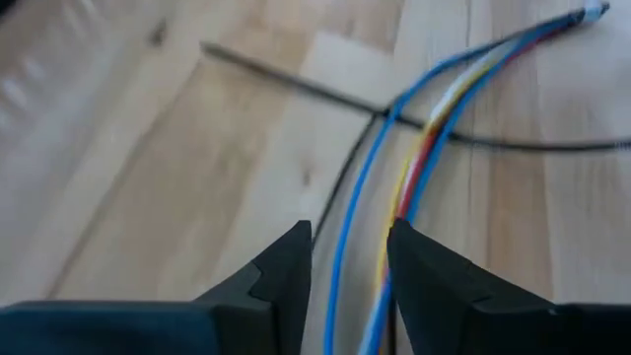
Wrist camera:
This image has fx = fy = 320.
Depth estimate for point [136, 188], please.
~4.8 in
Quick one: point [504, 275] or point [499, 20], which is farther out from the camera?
point [499, 20]
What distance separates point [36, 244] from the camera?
~4.2 in
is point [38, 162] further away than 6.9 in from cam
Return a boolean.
false
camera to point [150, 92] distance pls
~5.6 in
